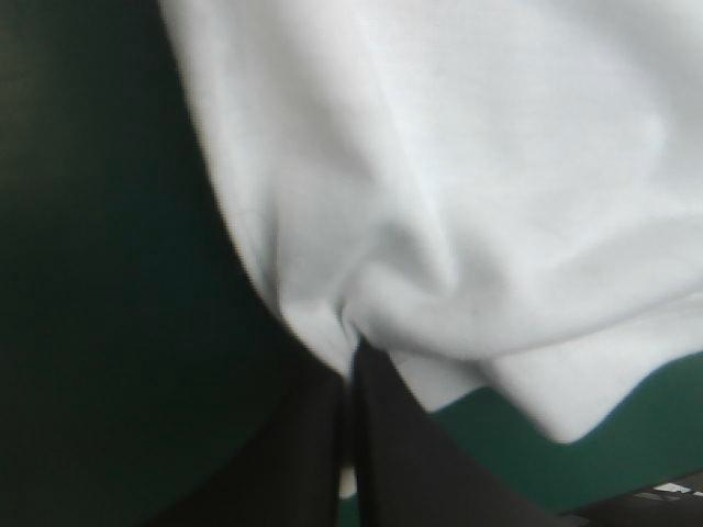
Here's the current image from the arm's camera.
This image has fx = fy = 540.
Depth to pixel (205,118), please.
From the lens, pixel (205,118) is about 3.4 inches away.
Pixel (237,479) or pixel (669,202), which one's closer?
Comparing pixel (669,202) with pixel (237,479), the nearer to the camera is pixel (237,479).
Pixel (550,381) and pixel (448,459): which one is nearer to the camera?
Pixel (550,381) and pixel (448,459) differ in depth, and the closer of them is pixel (448,459).
Camera distance of pixel (591,389)?
The camera is separated from pixel (591,389) by 5.3 inches.
How much distance separates the camera from pixel (543,385)?
The distance from the camera to pixel (543,385) is 5.1 inches.
If you measured straight from pixel (543,385) to pixel (237,479) with a ruler, what would you get?
A straight line from pixel (543,385) to pixel (237,479) would be 3.4 inches long.
How long would a straight line from pixel (669,202) to pixel (591,389) be?
The estimated distance from pixel (591,389) to pixel (669,202) is 1.9 inches.
